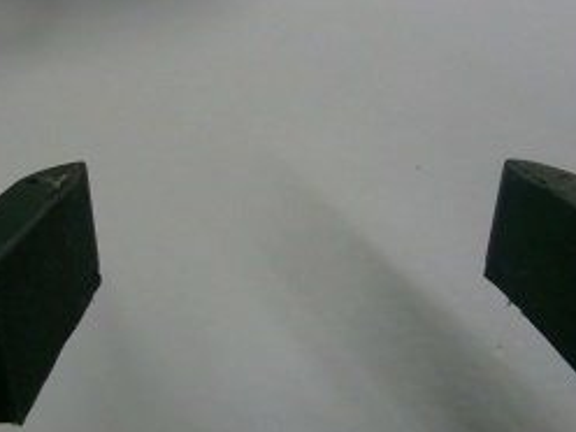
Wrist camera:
Operator: distance from camera to the point at 149,124? Round it.
Robot: approx. 8 in
Operator: The point at 233,54 vs the point at 265,296: is the first one nearer the camera? True or false?
Robot: false
Operator: How far back from the lens is the point at 433,347? Round it.
Robot: approx. 5 in
Operator: At what distance from the camera does the point at 140,249 appear? Round it.
Robot: approx. 7 in
Operator: In this photo, does the point at 180,261 lie less than 3 in from the point the shot was taken from? True or false?
Robot: false
Operator: Check whether the distance from the camera to the point at 238,135 is below 10 in. True or false?
Robot: true
Operator: how far apart the point at 233,54 and the point at 265,296
Round it.
Robot: approx. 4 in
